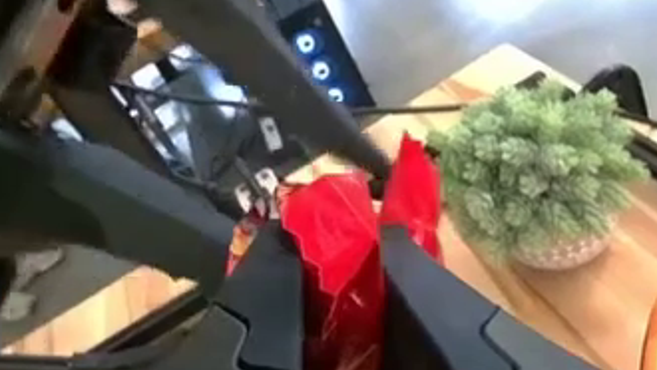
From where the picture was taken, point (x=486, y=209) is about 0.469 metres away.
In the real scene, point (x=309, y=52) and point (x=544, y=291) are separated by 1.820 metres, point to point.
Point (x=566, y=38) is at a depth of 2.262 metres.
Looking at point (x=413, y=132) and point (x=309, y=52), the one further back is point (x=309, y=52).
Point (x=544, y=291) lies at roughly 0.520 metres from the camera.
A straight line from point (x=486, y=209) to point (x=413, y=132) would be 0.288 metres long.
